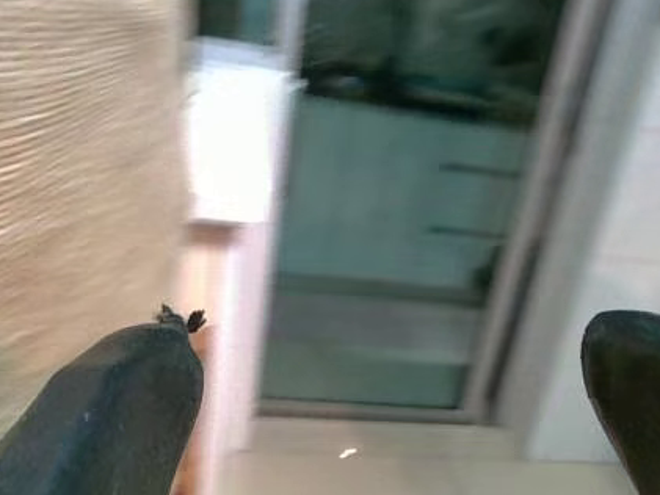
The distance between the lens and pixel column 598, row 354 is 0.094m.
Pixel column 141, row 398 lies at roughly 0.076m from the camera.
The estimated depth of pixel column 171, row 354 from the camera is 0.086m.
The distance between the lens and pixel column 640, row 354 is 0.083m.
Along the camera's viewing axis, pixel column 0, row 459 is 0.062m out.
